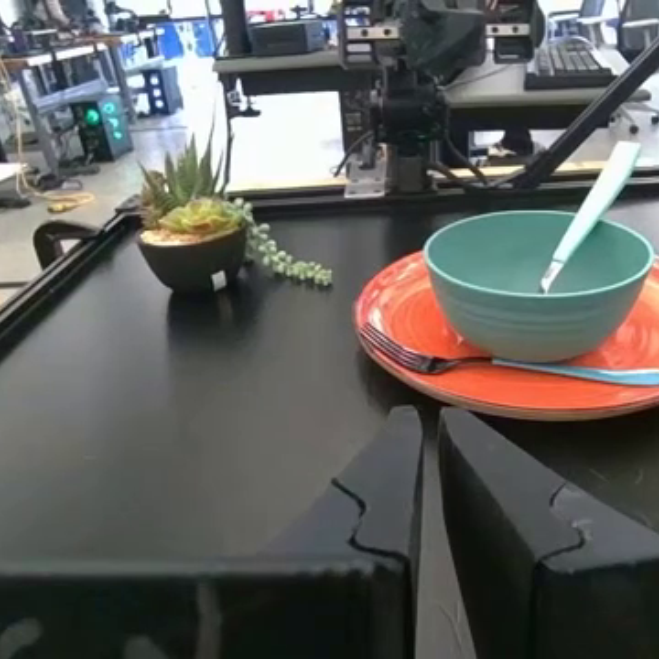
<question>You're trying to reach the fork at (x=522, y=367). Move left or right?
A: left B: right</question>
<answer>B</answer>
<question>Looking down the gripper's axis, how far ahead of the tips is the fork at (x=522, y=367)?
A: 27.5 cm B: 75.1 cm C: 45.4 cm D: 16.6 cm</question>
<answer>A</answer>
